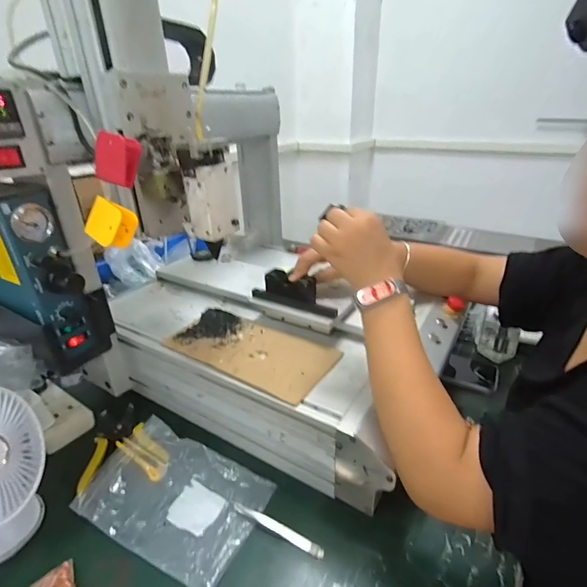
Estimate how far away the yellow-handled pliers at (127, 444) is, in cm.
56.4
